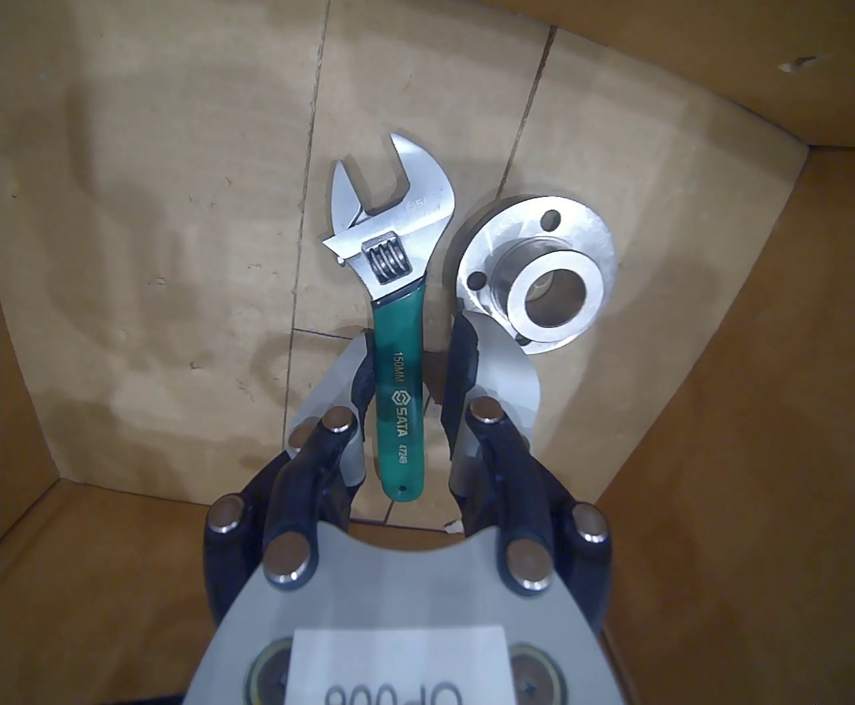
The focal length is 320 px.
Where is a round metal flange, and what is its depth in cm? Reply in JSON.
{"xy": [538, 265], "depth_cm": 9.6}
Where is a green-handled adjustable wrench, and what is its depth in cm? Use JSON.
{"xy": [387, 248], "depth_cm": 10.0}
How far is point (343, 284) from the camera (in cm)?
11.5
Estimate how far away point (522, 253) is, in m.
0.100
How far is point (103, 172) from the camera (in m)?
0.093
